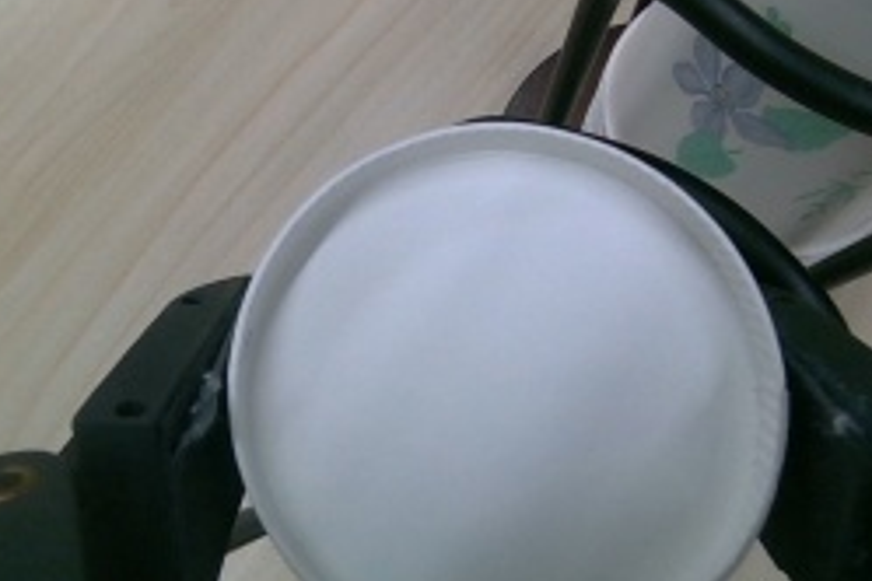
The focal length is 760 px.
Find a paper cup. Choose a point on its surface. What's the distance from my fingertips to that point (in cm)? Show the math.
Where the fingertips would meet: at (471, 330), depth ~ 11.4 cm
Paper cup: at (513, 400), depth ~ 7.3 cm
Ahead = object depth - fingertip depth = 7.3 - 11.4 = -4.1 cm
Right of the fingertips ~ 0.1 cm
Down from the fingertips ~ 0.4 cm
Distance = sqrt(ahead**2 + right**2 + down**2) = sqrt((-4.1)**2 + 0.1**2 + 0.4**2) = 4.1 cm
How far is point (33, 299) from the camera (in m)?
0.23
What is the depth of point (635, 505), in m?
0.07
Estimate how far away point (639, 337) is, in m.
0.07
